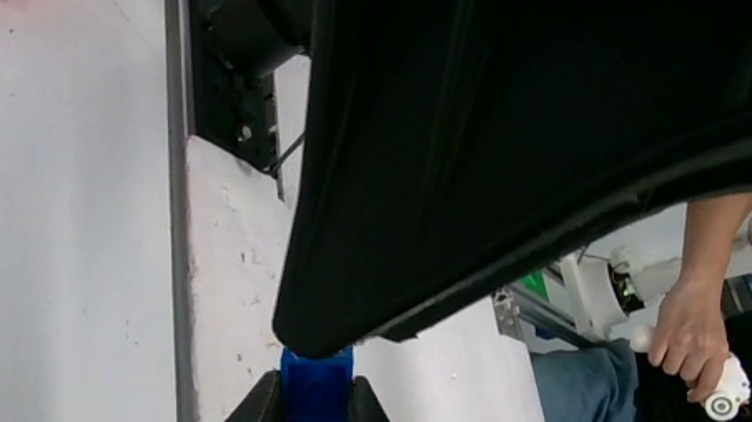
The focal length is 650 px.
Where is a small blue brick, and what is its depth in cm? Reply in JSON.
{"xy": [316, 387], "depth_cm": 14.0}
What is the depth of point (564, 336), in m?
1.096
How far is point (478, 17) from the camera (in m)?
0.094
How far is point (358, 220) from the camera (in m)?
0.114
